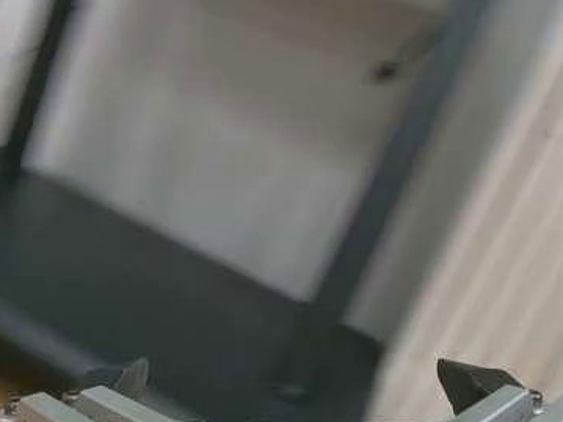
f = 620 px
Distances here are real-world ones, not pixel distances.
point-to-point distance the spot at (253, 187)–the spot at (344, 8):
29.2 centimetres
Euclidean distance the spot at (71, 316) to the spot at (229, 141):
42.4 centimetres
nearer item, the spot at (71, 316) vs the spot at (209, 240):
The spot at (71, 316)
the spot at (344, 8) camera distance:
88.9 centimetres
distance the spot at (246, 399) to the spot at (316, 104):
48.3 centimetres
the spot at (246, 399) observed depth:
57.0 centimetres
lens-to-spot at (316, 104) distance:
91.0 centimetres
